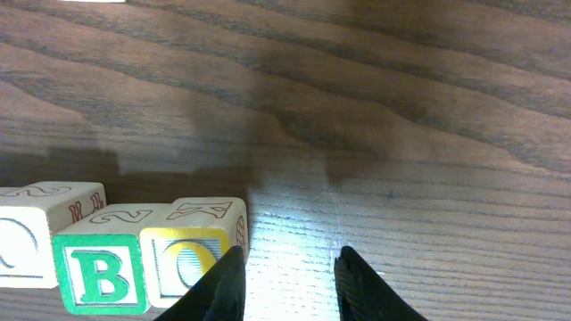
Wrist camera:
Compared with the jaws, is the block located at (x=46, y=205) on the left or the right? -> Left, that's it.
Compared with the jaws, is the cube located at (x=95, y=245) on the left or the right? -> Left, that's it.
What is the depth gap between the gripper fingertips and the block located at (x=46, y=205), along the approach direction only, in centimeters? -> 1cm ahead.
